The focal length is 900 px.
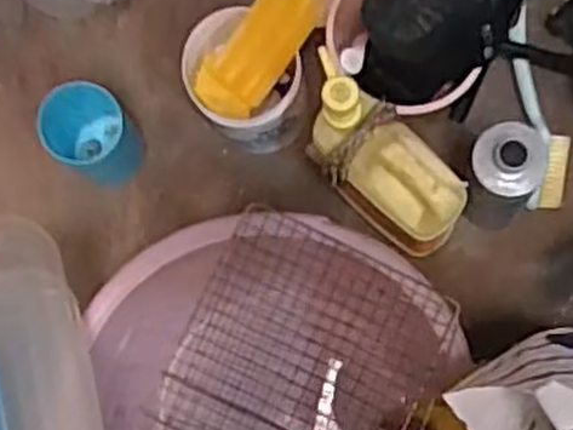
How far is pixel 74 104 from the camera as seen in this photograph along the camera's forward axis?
3.084 feet

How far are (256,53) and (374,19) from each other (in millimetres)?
114

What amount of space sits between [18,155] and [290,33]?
0.34 m

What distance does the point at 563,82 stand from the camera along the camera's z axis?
3.143ft

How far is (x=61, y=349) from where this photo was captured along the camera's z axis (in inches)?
29.67

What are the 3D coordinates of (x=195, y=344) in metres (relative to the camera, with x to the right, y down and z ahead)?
(-0.079, 0.114, 0.795)

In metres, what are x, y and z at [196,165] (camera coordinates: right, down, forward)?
(-0.096, -0.053, 1.017)

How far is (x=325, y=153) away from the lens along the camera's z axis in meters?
0.79

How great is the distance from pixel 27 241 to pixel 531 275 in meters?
0.49

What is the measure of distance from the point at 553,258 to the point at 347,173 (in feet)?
0.92

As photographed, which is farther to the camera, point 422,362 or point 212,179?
point 212,179

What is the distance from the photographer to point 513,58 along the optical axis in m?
0.97

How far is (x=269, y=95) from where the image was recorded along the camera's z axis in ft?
2.89

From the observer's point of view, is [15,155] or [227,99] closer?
[227,99]

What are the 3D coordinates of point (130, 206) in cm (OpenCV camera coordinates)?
(-16.6, -0.7, 100.4)

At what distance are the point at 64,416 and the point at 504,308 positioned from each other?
44.9cm

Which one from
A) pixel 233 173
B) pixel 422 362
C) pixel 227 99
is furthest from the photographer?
pixel 233 173

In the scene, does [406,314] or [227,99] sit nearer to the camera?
[406,314]

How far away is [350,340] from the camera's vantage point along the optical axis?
77.4 cm

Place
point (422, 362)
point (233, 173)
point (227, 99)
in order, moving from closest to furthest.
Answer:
point (422, 362) → point (227, 99) → point (233, 173)

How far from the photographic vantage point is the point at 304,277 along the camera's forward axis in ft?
2.61

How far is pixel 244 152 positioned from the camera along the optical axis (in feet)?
3.15

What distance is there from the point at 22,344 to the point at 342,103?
0.32 metres
